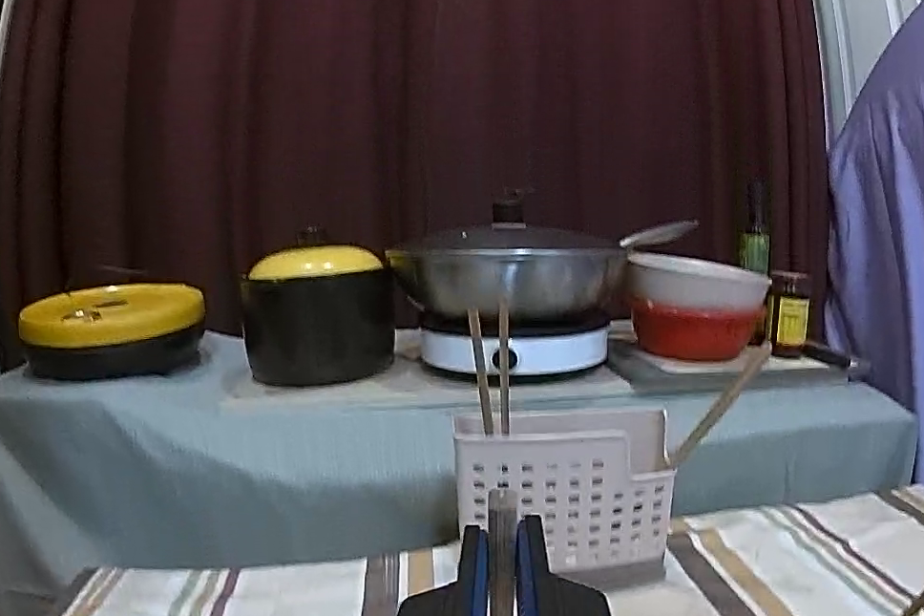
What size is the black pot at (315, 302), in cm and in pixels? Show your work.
Actual span ≈ 18.8 cm
Edges: (315, 242), (320, 385)
Span in pixels = √((320 - 315)² + (385 - 242)²) = 143 px
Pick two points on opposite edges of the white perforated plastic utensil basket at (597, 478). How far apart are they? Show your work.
Actual span ≈ 18.3 cm
Edges: (457, 494), (673, 487)
Span in pixels = √((673 - 457)² + (494 - 487)²) = 216 px
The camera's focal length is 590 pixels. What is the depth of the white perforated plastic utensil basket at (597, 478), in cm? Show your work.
Depth = focal length · actual span / span in pixels = 590 · 18.3 / 216 = 50.0 cm
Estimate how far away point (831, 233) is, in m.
1.011
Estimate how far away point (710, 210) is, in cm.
115.3
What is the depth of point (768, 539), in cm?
56.0
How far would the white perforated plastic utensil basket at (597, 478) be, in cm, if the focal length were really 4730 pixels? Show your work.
Depth = focal length · actual span / span in pixels = 4730 · 18.3 / 216 = 400.7 cm
